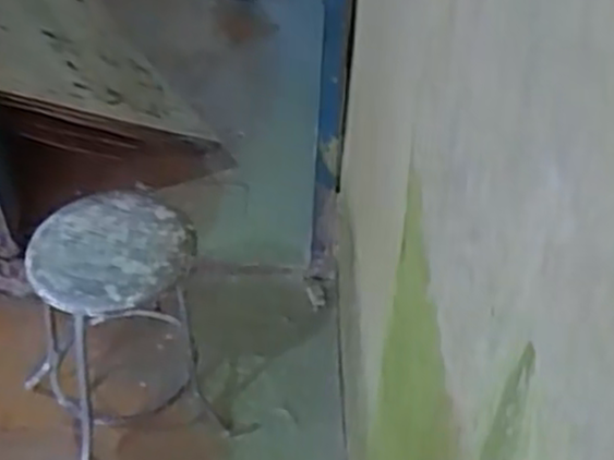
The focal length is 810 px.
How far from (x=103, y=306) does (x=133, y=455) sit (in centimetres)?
46.4

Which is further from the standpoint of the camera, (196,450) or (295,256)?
(295,256)

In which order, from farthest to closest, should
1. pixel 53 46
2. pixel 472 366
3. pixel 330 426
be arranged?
pixel 53 46 > pixel 330 426 > pixel 472 366

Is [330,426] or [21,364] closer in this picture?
[330,426]

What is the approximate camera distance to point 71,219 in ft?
4.865

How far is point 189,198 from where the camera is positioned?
2084mm

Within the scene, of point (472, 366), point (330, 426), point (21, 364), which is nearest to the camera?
point (472, 366)

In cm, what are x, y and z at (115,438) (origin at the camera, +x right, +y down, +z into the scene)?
(-39.2, 43.0, 170.8)

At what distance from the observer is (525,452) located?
442 mm

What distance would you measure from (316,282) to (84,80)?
0.790 metres

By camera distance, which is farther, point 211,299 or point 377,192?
point 211,299

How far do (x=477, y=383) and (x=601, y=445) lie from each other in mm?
213

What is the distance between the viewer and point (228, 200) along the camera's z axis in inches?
84.39

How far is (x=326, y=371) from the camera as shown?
1.752 m

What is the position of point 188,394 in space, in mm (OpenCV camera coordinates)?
(-250, 348, 1748)

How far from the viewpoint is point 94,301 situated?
53.80 inches

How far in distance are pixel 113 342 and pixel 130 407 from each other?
0.546 ft

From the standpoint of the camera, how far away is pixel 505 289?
0.486 m

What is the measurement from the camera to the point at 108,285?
138.5cm

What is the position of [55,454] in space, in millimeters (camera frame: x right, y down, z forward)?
(-515, 462, 1720)

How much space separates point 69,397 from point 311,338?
516mm

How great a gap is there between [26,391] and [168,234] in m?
0.602

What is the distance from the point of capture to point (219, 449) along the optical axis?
169.8cm
